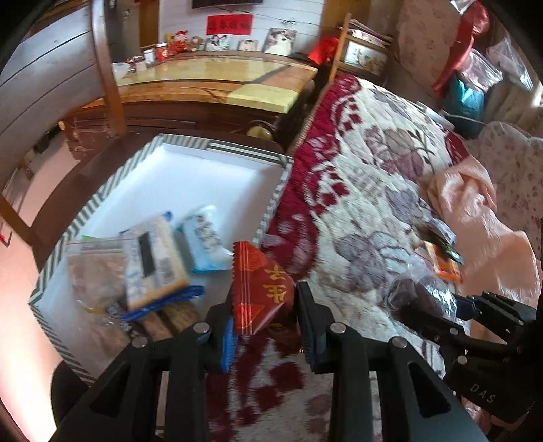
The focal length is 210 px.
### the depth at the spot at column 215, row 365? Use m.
0.064

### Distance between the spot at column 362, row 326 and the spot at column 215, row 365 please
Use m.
0.182

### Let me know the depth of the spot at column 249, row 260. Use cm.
10.9

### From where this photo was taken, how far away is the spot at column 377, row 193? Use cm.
31.7

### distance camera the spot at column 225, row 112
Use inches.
20.2

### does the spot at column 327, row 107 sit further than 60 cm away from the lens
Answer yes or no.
no

